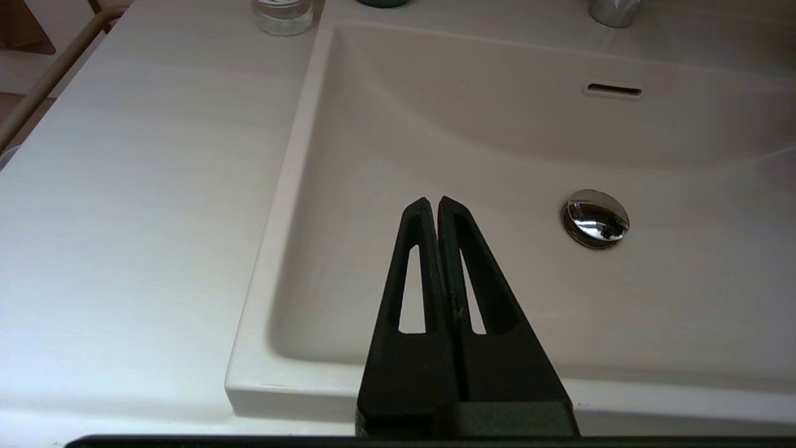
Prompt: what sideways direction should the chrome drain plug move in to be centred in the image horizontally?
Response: Left.

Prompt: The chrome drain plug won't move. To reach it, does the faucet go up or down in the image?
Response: Down.

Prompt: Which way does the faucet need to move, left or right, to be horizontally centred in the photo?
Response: Left.

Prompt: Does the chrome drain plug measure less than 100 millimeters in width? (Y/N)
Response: Y.

